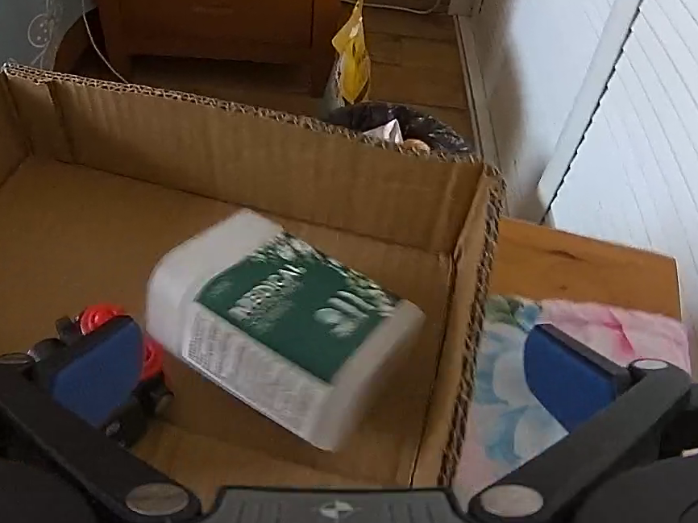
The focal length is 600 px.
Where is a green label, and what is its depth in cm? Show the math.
Position in the image: (288, 320)
Opposite edges: (237, 262), (362, 341)
Size in the image = √((362 - 237)² + (341 - 262)²) = 148 px
Actual size ≈ 5.4 cm
Depth = focal length · actual size / size in the image = 600 · 5.4 / 148 = 21.9 cm
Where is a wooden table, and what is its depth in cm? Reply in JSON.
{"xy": [589, 259], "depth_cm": 30.0}
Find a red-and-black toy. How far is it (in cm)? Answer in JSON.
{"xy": [114, 350], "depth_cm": 10.9}
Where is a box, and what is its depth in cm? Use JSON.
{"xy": [243, 126], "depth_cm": 25.8}
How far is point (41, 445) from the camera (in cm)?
6.3
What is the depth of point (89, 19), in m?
1.095
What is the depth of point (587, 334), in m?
0.267
